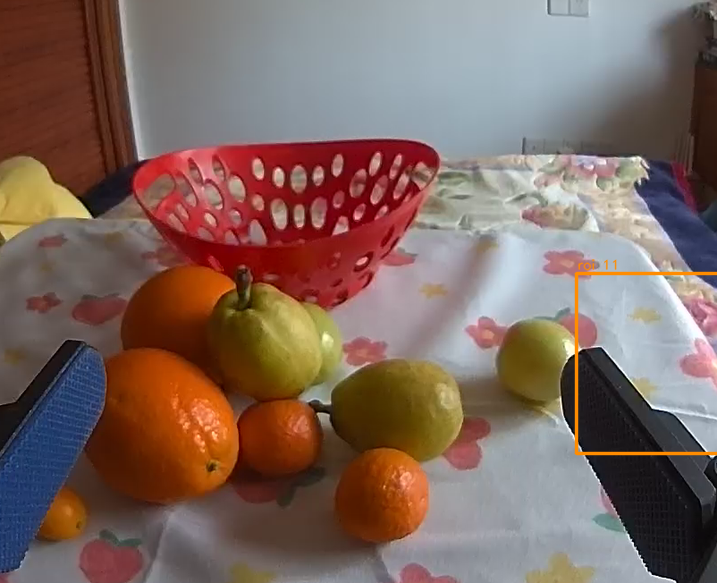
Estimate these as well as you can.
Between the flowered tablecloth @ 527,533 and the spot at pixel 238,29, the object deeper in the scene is the spot at pixel 238,29.
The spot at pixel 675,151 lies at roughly 204 cm from the camera.
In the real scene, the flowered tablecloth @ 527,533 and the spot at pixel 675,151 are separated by 230 cm, point to point.
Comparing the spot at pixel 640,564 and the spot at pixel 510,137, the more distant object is the spot at pixel 510,137.
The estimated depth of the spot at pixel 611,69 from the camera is 192 cm.
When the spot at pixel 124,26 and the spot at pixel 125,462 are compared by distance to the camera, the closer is the spot at pixel 125,462.
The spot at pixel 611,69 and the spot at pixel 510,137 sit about 52 cm from each other.
